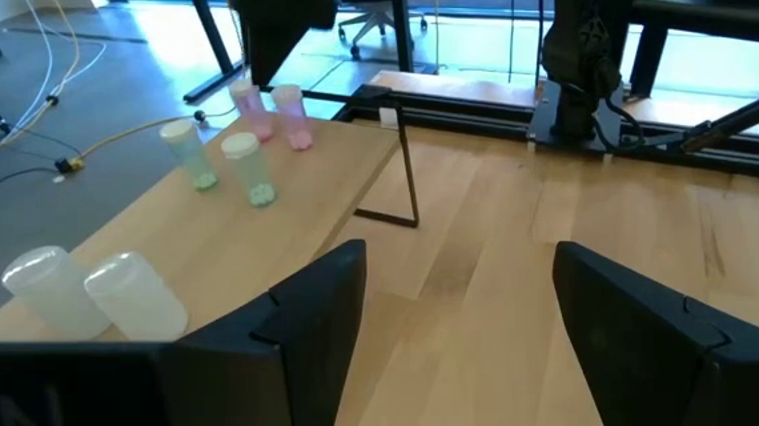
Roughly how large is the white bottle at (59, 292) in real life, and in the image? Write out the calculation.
Real span ≈ 6.9 cm
Edge pixels: (20, 255), (101, 331)
Apparent span = √((101 - 20)² + (331 - 255)²) = 111 px
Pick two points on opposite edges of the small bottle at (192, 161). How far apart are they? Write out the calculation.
Real span ≈ 6.4 cm
Edge pixels: (173, 122), (206, 188)
Apparent span = √((206 - 173)² + (188 - 122)²) = 74 px
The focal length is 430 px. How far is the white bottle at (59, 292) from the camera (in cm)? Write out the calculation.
Distance from the camera = focal length · real span / apparent span = 430 · 6.9 / 111 = 26.7 cm
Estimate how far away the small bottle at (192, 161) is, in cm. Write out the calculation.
Distance from the camera = focal length · real span / apparent span = 430 · 6.4 / 74 = 37.2 cm
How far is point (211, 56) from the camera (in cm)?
311.2
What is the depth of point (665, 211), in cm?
52.8
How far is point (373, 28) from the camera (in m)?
3.053
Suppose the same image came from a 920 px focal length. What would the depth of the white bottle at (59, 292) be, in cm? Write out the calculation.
Distance from the camera = focal length · real span / apparent span = 920 · 6.9 / 111 = 57.2 cm
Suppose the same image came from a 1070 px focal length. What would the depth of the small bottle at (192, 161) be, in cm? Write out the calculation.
Distance from the camera = focal length · real span / apparent span = 1070 · 6.4 / 74 = 92.5 cm
